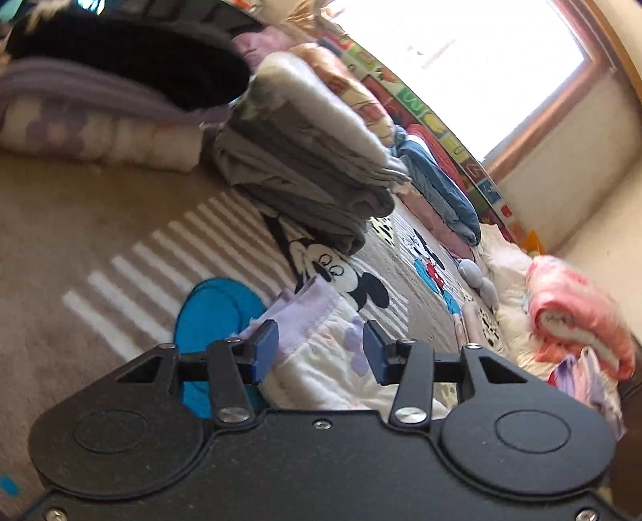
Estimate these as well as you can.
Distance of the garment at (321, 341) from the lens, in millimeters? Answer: Somewhere near 186 millimeters.
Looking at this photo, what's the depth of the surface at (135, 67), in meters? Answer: Around 0.151 meters.
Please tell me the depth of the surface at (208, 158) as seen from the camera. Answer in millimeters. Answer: Depth: 298 millimeters.
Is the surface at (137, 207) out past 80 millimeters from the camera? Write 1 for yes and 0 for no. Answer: 1
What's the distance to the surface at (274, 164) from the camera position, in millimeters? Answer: 310 millimeters from the camera.
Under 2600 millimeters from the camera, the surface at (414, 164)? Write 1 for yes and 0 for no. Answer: 1
